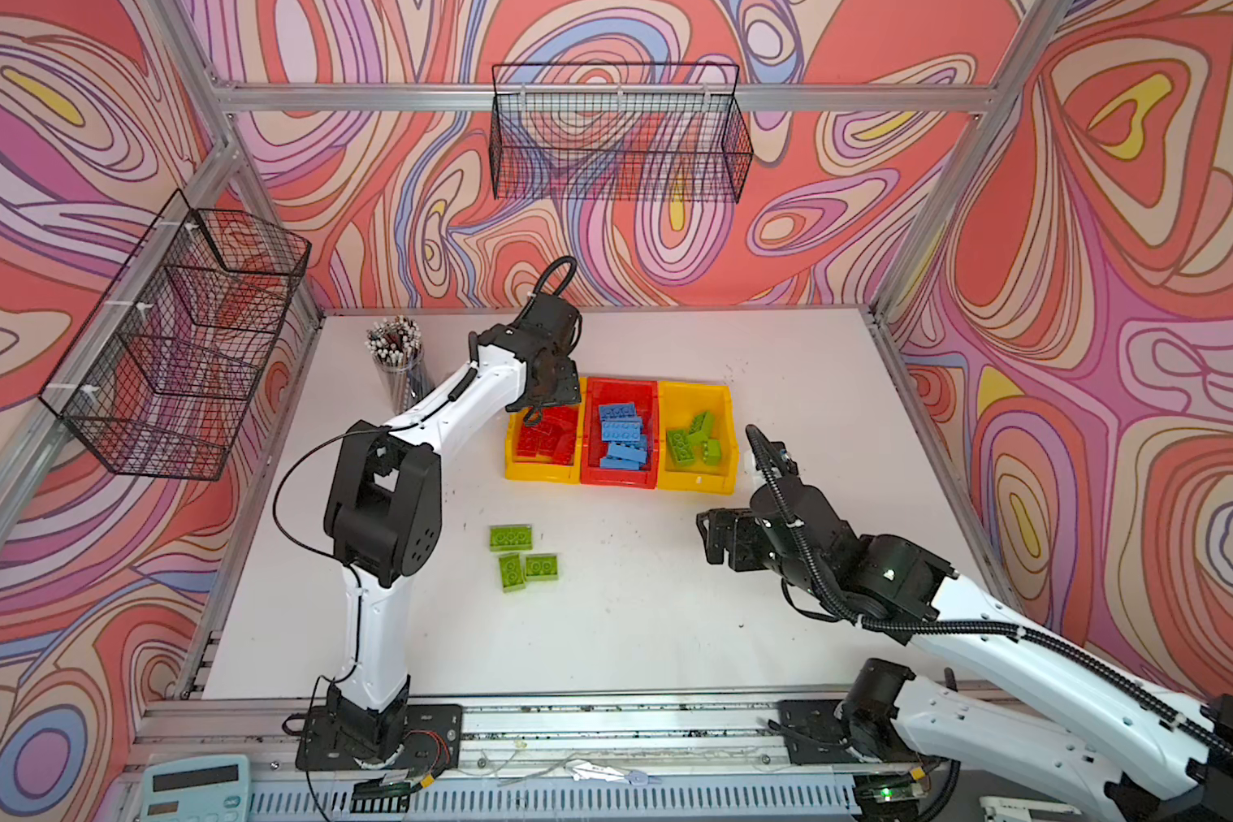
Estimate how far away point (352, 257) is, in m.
1.176
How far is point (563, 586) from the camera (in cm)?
87.8
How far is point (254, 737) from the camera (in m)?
0.756
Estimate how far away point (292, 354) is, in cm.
121.3
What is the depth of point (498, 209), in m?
1.117
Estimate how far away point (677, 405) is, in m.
1.023
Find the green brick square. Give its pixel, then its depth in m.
(536, 566), 0.873 m
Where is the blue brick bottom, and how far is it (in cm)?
(625, 454), 97.5 cm
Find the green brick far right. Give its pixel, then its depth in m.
(681, 442), 1.013 m
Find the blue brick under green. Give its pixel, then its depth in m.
(629, 434), 0.998 m
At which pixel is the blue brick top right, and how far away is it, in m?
(620, 413), 1.050 m
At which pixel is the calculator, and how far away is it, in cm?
(192, 793), 69.0 cm
